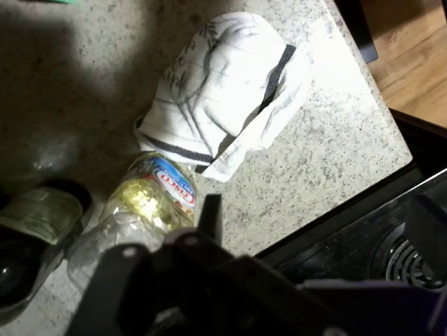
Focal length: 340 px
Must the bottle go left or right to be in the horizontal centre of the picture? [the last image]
right
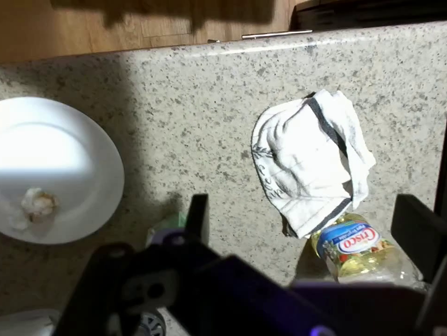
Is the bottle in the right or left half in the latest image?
right
